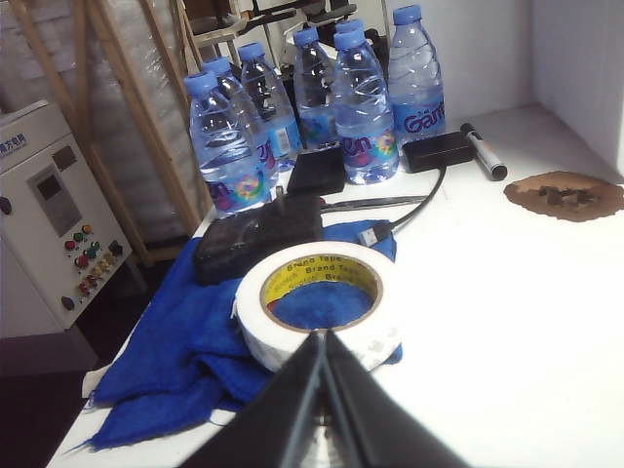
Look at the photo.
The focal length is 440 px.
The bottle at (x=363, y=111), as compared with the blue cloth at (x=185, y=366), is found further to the right in the image.
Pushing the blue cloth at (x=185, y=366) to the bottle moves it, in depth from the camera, farther
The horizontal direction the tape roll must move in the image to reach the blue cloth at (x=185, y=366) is left.
